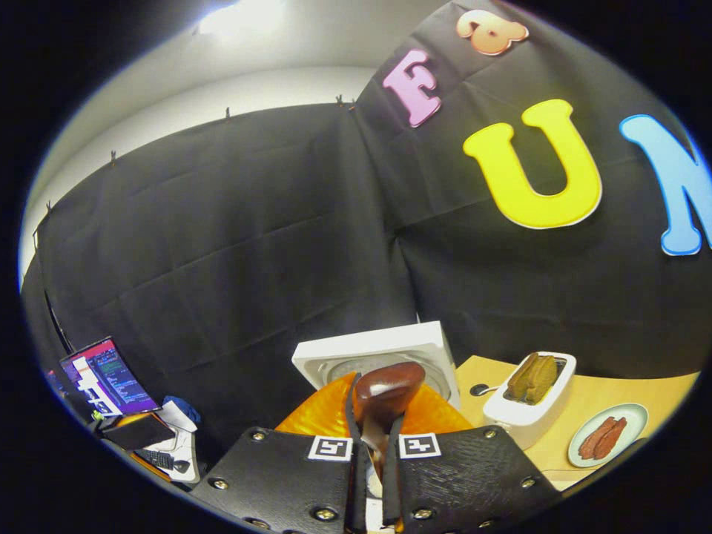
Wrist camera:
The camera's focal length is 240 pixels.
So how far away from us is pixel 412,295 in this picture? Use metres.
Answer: 1.00 metres
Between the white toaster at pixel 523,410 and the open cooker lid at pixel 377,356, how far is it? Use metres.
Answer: 0.28 metres
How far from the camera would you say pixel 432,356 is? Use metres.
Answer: 0.25 metres
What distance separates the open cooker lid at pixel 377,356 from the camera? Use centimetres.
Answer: 27 centimetres
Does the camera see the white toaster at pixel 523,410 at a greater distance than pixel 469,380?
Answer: nope
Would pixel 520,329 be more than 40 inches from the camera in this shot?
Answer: nope
